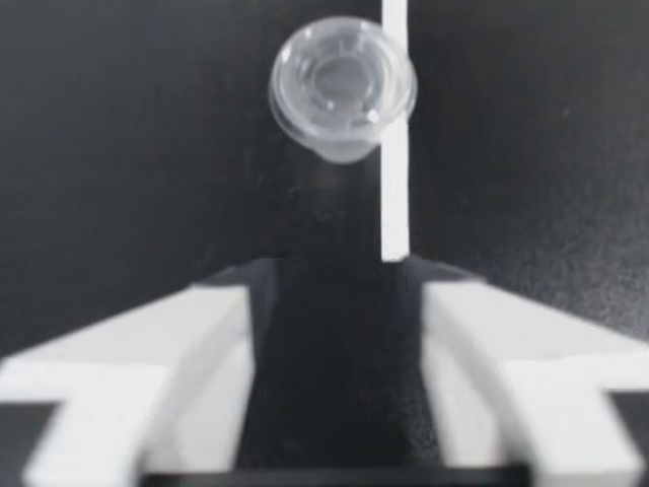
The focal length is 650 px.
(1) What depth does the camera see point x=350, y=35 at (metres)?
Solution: 0.200 metres
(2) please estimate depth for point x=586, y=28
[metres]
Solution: 0.238 metres
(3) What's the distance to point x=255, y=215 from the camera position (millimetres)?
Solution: 219 millimetres
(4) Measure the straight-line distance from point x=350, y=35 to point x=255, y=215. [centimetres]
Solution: 6.7 centimetres
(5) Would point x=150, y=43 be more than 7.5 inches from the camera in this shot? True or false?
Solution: True
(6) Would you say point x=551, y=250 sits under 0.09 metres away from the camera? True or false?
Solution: False
